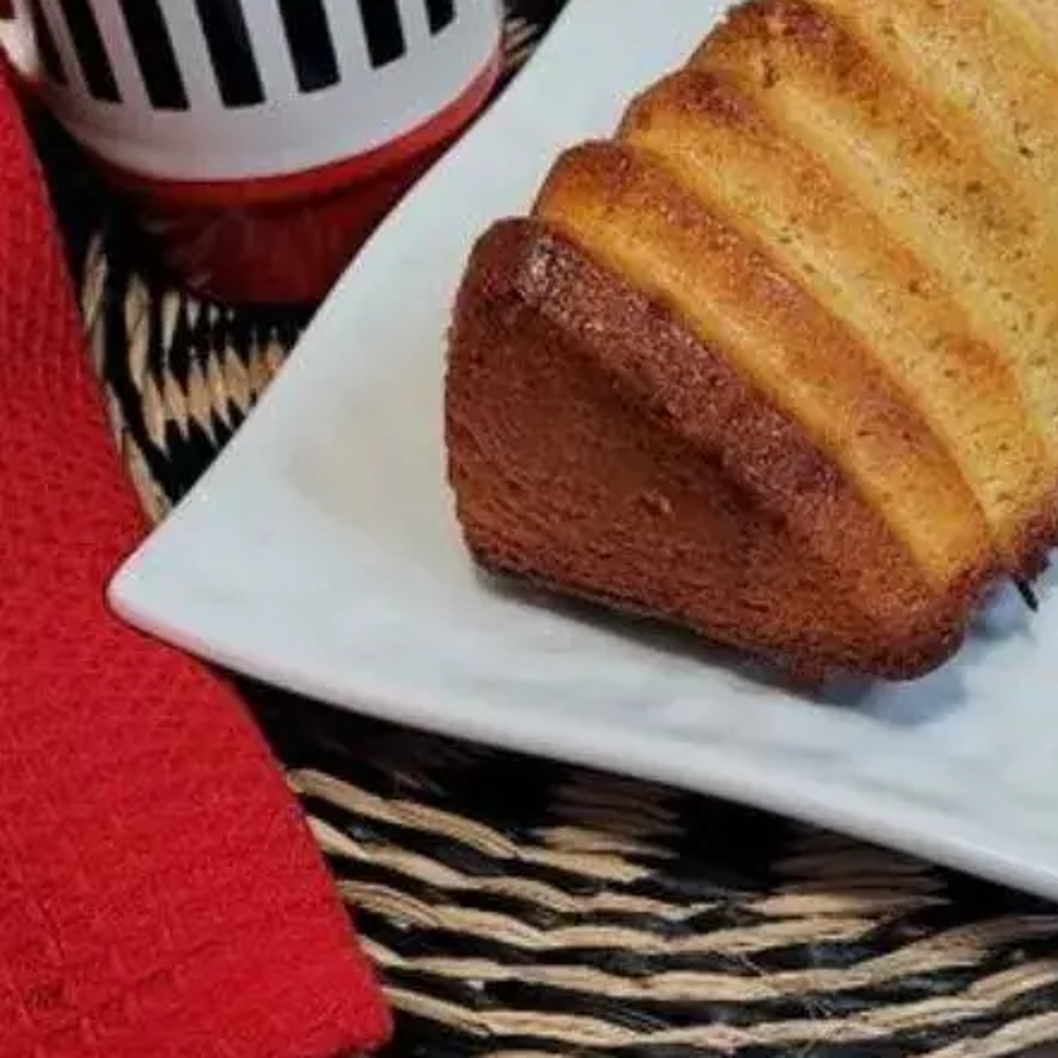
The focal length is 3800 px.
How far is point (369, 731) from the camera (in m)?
0.620
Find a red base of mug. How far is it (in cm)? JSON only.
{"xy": [290, 211], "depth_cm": 69.9}
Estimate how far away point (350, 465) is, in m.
0.648
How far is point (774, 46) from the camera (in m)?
0.627
